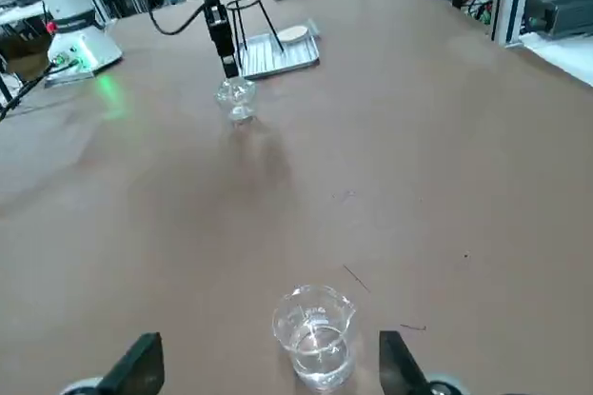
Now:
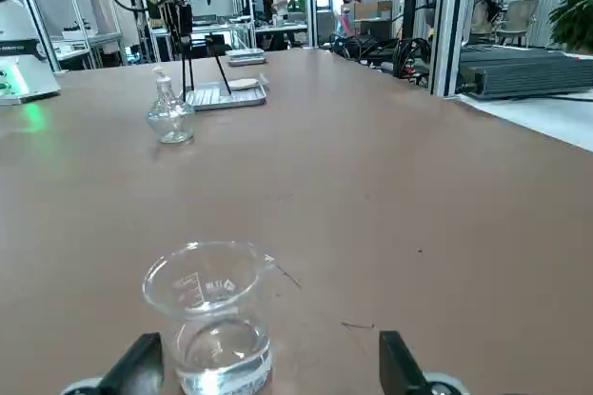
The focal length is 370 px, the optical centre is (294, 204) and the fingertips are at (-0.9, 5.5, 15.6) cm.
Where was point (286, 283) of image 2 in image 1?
[358, 287]
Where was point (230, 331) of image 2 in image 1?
[324, 335]
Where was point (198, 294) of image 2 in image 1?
[301, 316]
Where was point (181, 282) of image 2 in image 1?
[291, 313]
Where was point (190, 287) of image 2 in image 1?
[296, 314]
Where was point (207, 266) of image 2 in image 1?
[306, 299]
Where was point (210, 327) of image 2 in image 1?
[311, 333]
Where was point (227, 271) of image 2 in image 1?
[319, 302]
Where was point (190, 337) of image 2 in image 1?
[299, 338]
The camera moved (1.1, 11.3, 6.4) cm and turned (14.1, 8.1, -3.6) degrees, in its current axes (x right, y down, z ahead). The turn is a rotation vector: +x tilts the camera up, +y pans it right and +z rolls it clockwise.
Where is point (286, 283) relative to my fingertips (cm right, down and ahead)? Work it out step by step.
In image 1: (358, 287)
Lens distortion: small
With the camera's turn undone = (358, 287) rotated by (-14.1, -8.1, 3.6) degrees = (300, 391)
Parallax in y = 391 - 283 = 108 px
Pixels from centre = 391 - 204 = 187 px
Depth = (focal length · move down - pixels from centre · move ahead) / parallax = (370 · 11.3 - 187 · 6.4) / 108 = (4181 - 1196.8) / 108 = 2984.2 / 108 = 27.6 cm
Right of the camera = (x - centre x) · depth / focal length = (286 - 294) · 27.6 / 370 = -0.6 cm
Down from the camera = (y - centre y) · depth / focal length = (283 - 204) · 27.6 / 370 = 5.9 cm
From the fingertips = (right, down, depth) - fingertips = (-0.6, 5.9, 27.6) - (-0.9, 5.5, 15.6) = (0.3, 0.4, 12.0) cm
Between the fingers? no
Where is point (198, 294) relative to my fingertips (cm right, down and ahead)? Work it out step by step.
In image 1: (301, 316)
Lens distortion: small
With the camera's turn undone = (301, 316) rotated by (-14.1, -8.1, 3.6) degrees = (235, 426)
Parallax in y = 426 - 294 = 132 px
Pixels from centre = 426 - 204 = 222 px
Depth = (focal length · move down - pixels from centre · move ahead) / parallax = (370 · 11.3 - 222 · 6.4) / 132 = (4181 - 1420.8) / 132 = 2760.2 / 132 = 20.9 cm
Right of the camera = (x - centre x) · depth / focal length = (198 - 294) · 20.9 / 370 = -5.4 cm
Down from the camera = (y - centre y) · depth / focal length = (294 - 204) · 20.9 / 370 = 5.1 cm
From the fingertips = (right, down, depth) - fingertips = (-5.4, 5.1, 20.9) - (-0.9, 5.5, 15.6) = (-4.5, -0.4, 5.3) cm
Between the fingers? no
